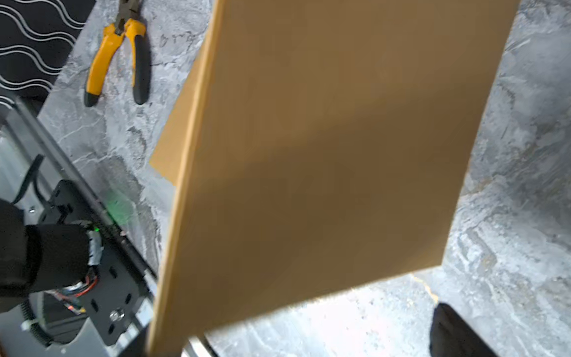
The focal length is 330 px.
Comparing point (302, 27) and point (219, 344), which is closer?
point (302, 27)

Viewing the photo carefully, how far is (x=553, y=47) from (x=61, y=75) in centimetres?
60.3

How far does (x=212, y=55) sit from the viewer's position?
0.252 feet

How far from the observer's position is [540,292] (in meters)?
0.21

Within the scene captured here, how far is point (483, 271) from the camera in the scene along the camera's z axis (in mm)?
228

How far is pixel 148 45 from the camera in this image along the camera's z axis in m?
0.42

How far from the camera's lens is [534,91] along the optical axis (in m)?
0.22

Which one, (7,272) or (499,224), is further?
(7,272)

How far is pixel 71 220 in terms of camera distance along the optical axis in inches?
16.95

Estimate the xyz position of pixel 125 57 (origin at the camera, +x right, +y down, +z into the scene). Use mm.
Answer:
(-209, -150, 438)

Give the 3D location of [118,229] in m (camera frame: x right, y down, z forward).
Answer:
(-0.190, 0.052, 0.406)

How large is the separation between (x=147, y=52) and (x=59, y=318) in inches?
12.16

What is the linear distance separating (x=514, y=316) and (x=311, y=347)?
0.489 feet

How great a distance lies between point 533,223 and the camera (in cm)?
21.6

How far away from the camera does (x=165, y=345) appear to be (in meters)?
0.09

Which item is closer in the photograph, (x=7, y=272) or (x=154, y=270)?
(x=7, y=272)

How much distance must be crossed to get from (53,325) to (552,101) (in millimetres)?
543
